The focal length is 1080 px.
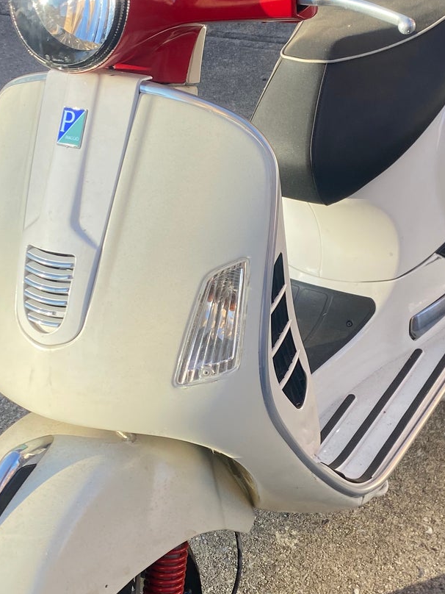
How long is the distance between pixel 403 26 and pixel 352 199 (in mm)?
891

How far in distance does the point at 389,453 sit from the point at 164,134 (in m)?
0.90

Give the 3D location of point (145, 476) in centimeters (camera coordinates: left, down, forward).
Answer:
(12, 28, 171)

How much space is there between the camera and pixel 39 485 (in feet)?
5.44

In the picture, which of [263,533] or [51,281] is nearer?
[51,281]

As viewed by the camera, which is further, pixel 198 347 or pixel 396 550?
pixel 396 550

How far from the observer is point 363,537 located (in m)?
2.48

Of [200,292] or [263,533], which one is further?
[263,533]

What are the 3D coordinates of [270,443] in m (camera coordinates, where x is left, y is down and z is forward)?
(-0.08, 0.25, 1.81)

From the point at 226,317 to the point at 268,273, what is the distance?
0.11 metres

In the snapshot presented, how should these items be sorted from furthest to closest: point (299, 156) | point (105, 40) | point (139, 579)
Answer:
point (299, 156) → point (139, 579) → point (105, 40)

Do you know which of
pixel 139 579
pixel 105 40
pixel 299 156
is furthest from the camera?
pixel 299 156

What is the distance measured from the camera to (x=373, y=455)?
2.22m

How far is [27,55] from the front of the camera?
5.02m

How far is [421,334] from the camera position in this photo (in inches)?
98.5

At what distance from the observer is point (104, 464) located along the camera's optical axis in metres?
1.69

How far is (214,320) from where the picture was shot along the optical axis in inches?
66.8

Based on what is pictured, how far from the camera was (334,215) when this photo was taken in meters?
2.50

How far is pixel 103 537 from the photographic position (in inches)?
64.7

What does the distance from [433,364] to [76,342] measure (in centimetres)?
107

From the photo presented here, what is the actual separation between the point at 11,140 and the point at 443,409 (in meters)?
1.42

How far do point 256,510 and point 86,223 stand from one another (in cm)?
100

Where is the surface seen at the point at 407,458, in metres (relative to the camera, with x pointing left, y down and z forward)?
(-0.46, 0.40, 2.66)
